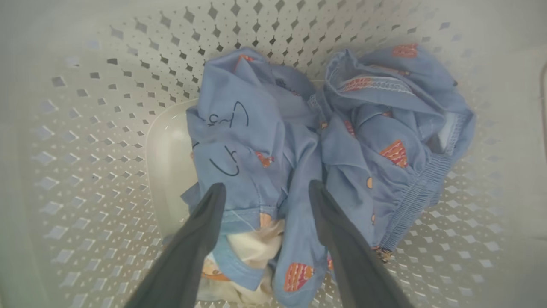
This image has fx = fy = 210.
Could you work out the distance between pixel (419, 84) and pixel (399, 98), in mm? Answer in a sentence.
distance from pixel (419, 84) to pixel (399, 98) is roughly 21 mm
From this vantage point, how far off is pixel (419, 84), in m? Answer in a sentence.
Pixel (419, 84) is at a depth of 0.153 m.
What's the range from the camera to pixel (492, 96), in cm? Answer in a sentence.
Looking through the camera, pixel (492, 96) is about 14.0 cm away.
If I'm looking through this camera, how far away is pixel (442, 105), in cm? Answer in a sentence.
In camera coordinates, pixel (442, 105) has a depth of 14.6 cm.
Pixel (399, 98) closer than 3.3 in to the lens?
No.
